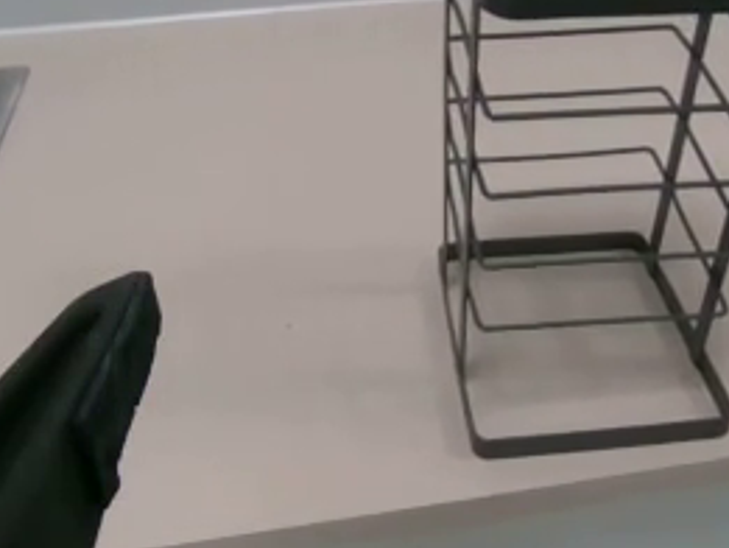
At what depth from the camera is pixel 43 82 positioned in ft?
2.448

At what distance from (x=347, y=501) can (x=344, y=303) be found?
13.8 cm

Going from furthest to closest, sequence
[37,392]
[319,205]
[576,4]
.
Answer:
[319,205] > [576,4] > [37,392]

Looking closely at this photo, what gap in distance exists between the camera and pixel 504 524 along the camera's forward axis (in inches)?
15.58

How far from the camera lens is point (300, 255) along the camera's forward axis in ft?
1.701

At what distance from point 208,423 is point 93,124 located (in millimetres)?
337

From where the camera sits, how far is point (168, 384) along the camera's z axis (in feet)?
1.428

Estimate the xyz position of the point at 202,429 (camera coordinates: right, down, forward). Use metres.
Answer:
(-0.071, 0.069, 0.408)

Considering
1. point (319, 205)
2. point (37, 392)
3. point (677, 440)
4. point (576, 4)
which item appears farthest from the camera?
point (319, 205)

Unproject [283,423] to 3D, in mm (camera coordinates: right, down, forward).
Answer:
(-35, 67, 408)

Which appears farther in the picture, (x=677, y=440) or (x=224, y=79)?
(x=224, y=79)

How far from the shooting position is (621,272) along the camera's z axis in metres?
0.483

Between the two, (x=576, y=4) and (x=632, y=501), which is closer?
(x=576, y=4)

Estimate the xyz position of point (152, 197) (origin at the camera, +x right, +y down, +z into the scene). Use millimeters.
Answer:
(-130, -46, 586)

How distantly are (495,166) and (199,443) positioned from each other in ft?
0.960

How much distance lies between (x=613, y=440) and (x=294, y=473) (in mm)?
136

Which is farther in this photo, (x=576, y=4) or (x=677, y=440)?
(x=677, y=440)

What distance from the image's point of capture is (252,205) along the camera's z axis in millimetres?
569

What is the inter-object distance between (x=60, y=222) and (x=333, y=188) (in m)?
0.164

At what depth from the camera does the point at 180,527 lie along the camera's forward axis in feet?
1.181

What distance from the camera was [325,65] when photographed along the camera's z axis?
74.7 centimetres

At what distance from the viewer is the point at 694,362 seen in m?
0.419

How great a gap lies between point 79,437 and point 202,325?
37.3 cm
